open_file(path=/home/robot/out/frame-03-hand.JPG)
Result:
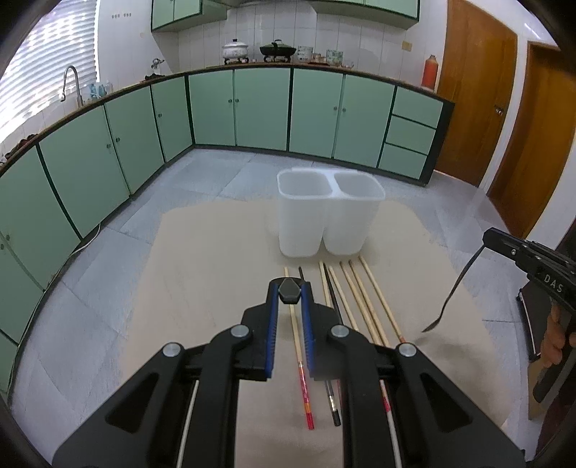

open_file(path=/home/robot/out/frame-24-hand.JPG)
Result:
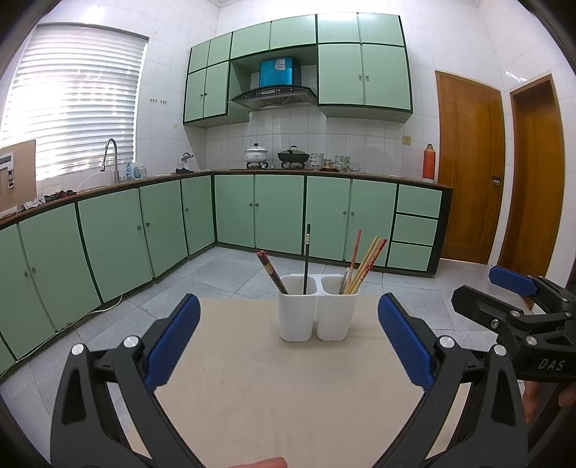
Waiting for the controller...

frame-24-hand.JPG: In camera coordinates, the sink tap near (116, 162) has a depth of 1.305m.
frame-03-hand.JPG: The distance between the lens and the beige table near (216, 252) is 0.353m.
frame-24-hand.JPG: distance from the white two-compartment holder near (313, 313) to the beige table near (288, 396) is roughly 0.161m
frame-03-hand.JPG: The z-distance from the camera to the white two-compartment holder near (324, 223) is 0.313m.
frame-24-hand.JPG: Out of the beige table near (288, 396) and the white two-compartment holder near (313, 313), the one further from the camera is the white two-compartment holder.
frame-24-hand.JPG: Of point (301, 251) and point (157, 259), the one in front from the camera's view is point (157, 259).
